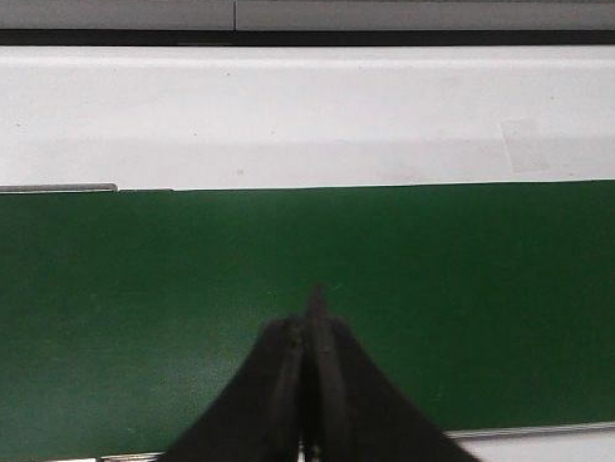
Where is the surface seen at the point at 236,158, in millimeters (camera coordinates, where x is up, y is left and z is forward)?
(54, 53, 460)

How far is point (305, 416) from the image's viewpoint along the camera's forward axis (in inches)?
4.12

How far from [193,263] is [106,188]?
71mm

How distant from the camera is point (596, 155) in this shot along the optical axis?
19.55 inches

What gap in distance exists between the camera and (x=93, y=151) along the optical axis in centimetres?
44.9

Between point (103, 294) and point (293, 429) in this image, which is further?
point (103, 294)

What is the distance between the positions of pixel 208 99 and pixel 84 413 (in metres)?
0.256

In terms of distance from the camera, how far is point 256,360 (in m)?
0.095

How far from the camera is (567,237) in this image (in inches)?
15.23

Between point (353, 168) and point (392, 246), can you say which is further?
point (353, 168)

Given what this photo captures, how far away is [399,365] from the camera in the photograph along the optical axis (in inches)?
13.56

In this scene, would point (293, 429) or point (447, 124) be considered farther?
point (447, 124)

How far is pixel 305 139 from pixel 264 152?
0.034 meters

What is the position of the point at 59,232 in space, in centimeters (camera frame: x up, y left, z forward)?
(-0.1, 14.3, 35.5)

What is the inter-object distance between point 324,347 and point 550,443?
0.359m

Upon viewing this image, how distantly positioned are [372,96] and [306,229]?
17.4 centimetres

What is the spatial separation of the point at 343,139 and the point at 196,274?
0.181 metres

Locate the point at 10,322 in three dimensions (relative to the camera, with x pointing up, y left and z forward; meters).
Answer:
(-0.049, 0.160, 0.333)

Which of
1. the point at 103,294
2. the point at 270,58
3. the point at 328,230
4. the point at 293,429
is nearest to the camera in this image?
the point at 293,429

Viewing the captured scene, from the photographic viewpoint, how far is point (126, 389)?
325 mm

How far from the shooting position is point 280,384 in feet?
0.288

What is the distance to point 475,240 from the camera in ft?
1.246

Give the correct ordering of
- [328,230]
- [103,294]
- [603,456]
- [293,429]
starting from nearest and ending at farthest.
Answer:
1. [293,429]
2. [103,294]
3. [328,230]
4. [603,456]
